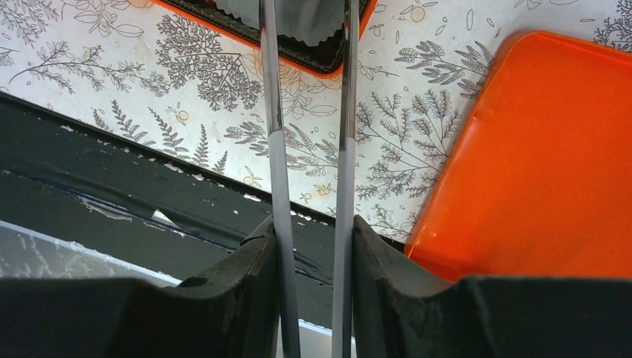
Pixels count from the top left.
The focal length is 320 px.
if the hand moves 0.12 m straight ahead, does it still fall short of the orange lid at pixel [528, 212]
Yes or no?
No.
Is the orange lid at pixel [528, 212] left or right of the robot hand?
Right!
